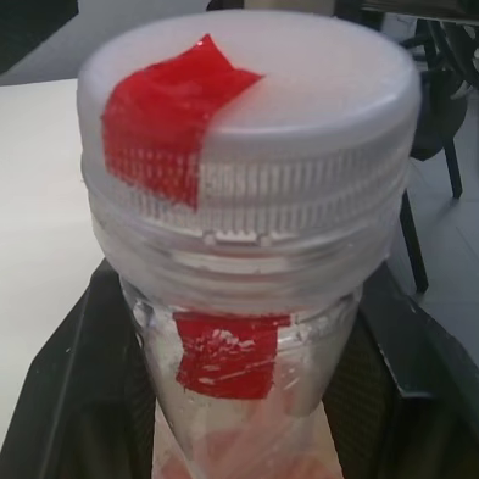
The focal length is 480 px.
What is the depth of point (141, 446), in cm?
6.3
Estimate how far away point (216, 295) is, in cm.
5.3
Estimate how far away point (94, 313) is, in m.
0.066
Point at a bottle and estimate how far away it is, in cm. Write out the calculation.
Position in the image: (219, 287)
Opposite edges: (105, 255), (385, 255)
Apparent size = 385 - 105 = 280 px
True size ≈ 3.3 cm
Depth = focal length · true size / apparent size = 480 · 3.3 / 280 = 5.7 cm
